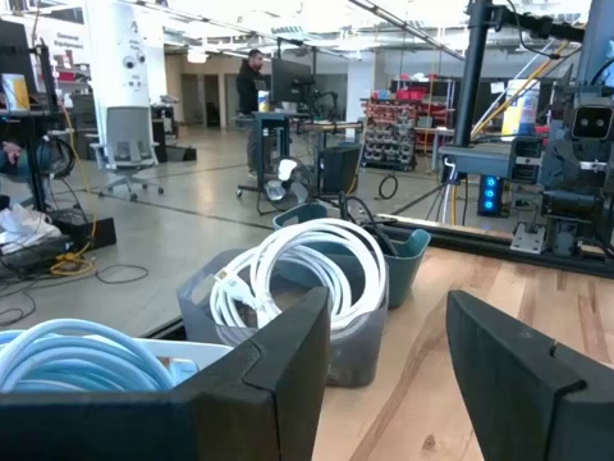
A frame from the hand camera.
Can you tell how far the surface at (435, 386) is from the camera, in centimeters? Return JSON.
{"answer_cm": 31.3}
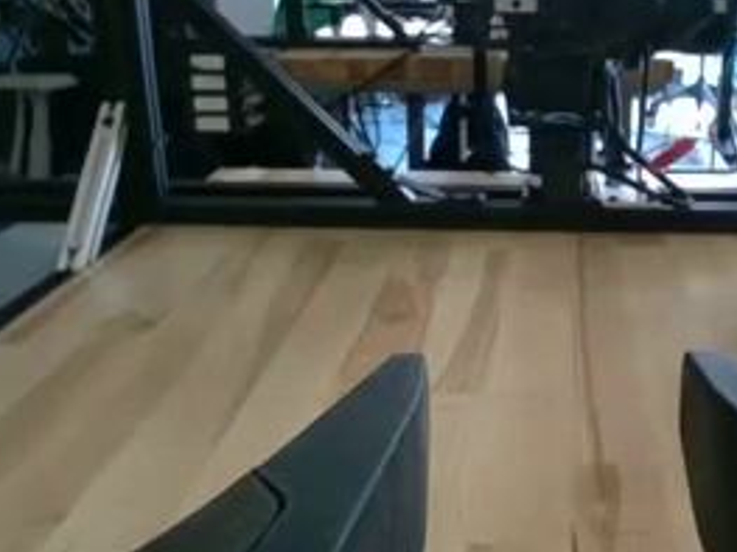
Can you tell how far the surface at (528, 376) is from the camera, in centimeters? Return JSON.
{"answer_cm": 51.1}
